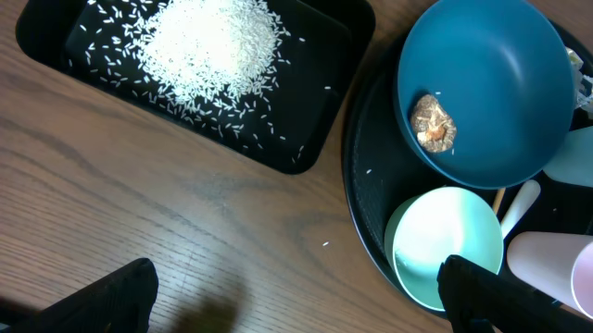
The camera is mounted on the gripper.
From the lens, the round black tray seen at [357, 185] is about 32.2 cm away.
The actual distance between the round black tray seen at [357, 185] and the white cup seen at [556, 268] is close to 20.3 cm.
Measured point to point, the shallow black rectangular tray seen at [315, 147] and the spot at pixel [567, 145] are 28.0 cm apart.
The camera's distance to the white cup seen at [556, 268] comes out to 28.4 cm.
The shallow black rectangular tray seen at [315, 147] sits 30.9 cm from the camera.
The straight-line distance between the spot at pixel [564, 94] and the spot at pixel [228, 253] is 39.6 cm.
The depth of the spot at pixel [567, 145] is 32.8 cm.
The Euclidean distance from the spot at pixel [209, 314] to the spot at pixel [119, 148] measures 18.8 cm.
